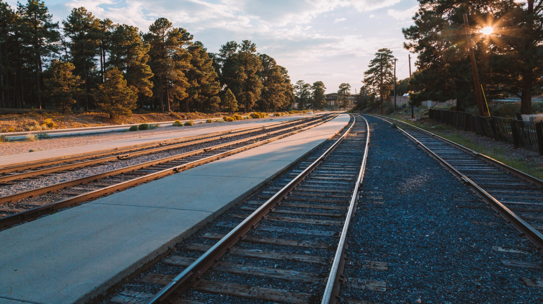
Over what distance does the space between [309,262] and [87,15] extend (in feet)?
190

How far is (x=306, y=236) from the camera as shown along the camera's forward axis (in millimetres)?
4512

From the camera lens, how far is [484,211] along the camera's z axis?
550 cm

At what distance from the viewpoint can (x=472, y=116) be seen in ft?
61.3

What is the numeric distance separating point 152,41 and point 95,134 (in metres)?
33.2

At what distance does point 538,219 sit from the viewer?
16.4ft

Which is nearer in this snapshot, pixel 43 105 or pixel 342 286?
pixel 342 286

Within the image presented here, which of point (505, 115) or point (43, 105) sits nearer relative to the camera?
point (505, 115)

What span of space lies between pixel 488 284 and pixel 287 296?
2.24m

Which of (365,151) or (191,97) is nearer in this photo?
(365,151)

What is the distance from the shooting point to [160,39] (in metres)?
49.6

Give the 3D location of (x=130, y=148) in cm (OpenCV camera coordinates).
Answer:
(-656, -15, 1384)

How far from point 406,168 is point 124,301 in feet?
28.9

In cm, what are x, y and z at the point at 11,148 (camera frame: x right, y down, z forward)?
(-1283, -16, 1464)

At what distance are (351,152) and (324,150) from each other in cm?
117

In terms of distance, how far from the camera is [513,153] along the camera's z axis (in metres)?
12.1

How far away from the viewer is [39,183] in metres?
7.69

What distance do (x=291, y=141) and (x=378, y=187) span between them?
29.5 ft

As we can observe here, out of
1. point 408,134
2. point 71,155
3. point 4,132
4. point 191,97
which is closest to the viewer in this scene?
point 71,155

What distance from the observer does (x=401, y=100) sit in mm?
76375

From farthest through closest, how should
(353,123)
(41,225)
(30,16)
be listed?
(30,16) → (353,123) → (41,225)

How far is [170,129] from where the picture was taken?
27.4 meters

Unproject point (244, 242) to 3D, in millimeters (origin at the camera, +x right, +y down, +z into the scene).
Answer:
(-389, 1308, 4281)
